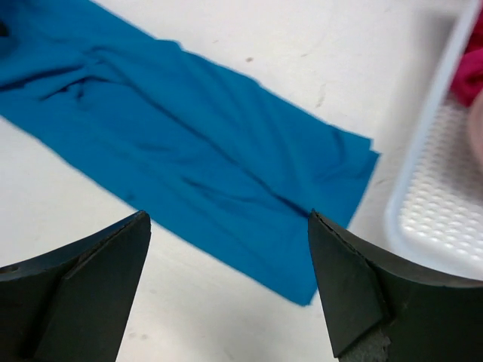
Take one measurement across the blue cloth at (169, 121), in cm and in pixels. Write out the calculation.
Physical size ~ 21.1 cm
Edges: (128, 202), (202, 58)
Size in the image = sqrt((202 - 128)**2 + (202 - 58)**2) = 162 px
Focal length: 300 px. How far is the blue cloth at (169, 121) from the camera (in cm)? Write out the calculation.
Depth = focal length * physical size / size in the image = 300 * 21.1 / 162 = 39.1 cm
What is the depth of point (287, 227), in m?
0.36
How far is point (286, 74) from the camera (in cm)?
39.4
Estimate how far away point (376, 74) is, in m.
0.38
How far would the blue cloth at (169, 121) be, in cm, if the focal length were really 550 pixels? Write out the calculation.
Depth = focal length * physical size / size in the image = 550 * 21.1 / 162 = 71.6 cm
